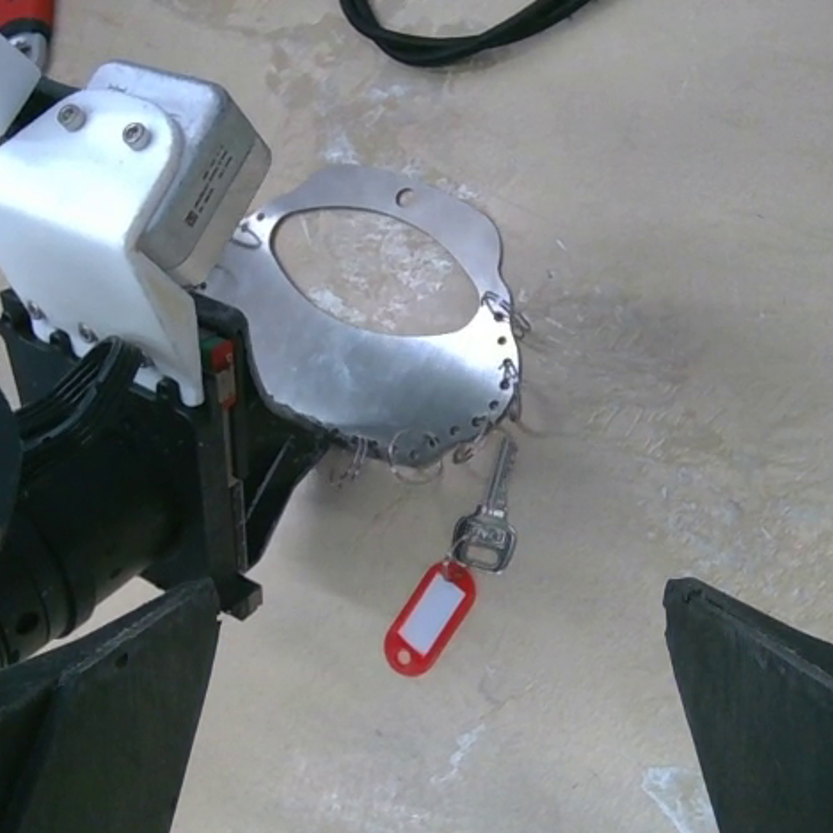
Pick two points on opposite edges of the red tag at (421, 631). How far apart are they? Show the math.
Actual span ≈ 5.0 cm
Opposite edges: (395, 670), (464, 567)
Apparent span = √((464 - 395)² + (670 - 567)²) = 124 px
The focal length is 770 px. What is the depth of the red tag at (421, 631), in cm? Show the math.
Depth = focal length · actual span / apparent span = 770 · 5.0 / 124 = 31.0 cm
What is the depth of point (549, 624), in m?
0.286
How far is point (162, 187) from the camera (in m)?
0.165
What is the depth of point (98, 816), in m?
0.096
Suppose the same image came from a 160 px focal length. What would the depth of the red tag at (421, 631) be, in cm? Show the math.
Depth = focal length · actual span / apparent span = 160 · 5.0 / 124 = 6.5 cm
